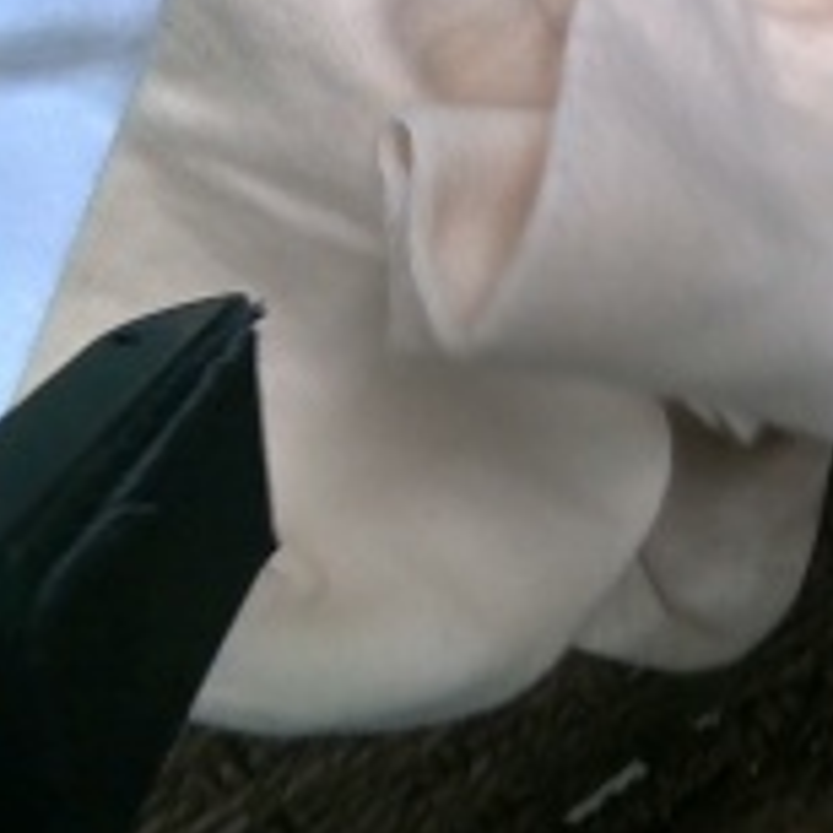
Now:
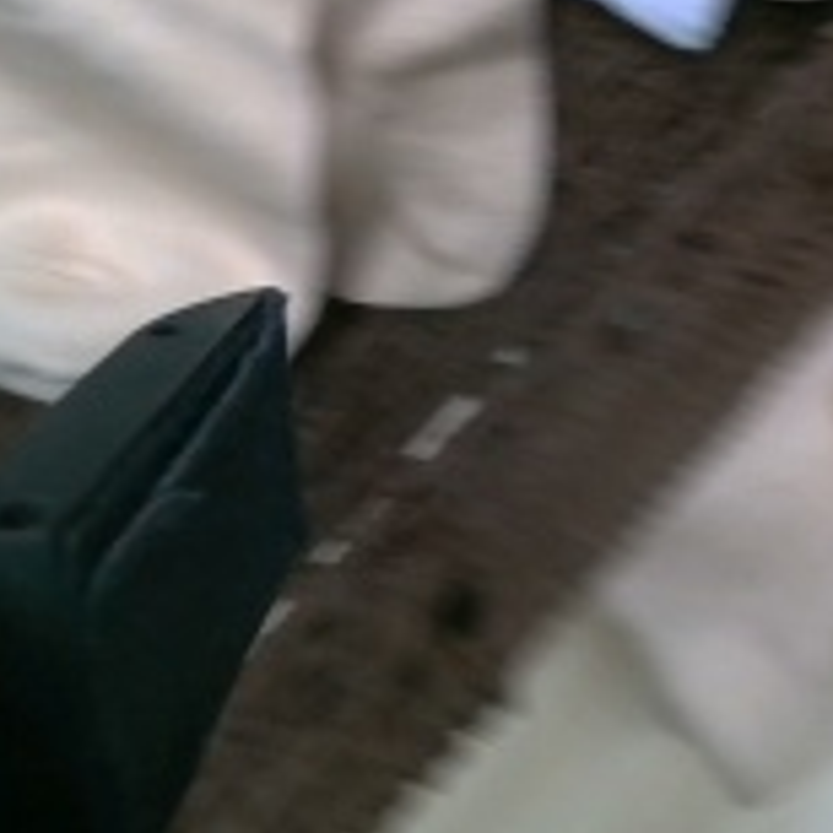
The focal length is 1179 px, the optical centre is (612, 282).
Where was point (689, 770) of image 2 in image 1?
out of view
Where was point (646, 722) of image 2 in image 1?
out of view
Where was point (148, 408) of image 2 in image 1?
on the gripper
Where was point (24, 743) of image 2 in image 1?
on the gripper
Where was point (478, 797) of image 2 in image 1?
out of view
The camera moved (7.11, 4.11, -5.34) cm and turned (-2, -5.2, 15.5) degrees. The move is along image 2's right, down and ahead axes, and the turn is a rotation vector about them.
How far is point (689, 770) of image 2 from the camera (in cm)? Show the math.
In image 1: out of view, so can't triangulate
Depth ≈ 24.8 cm
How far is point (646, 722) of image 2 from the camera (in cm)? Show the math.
In image 1: out of view, so can't triangulate
Depth ≈ 24.7 cm
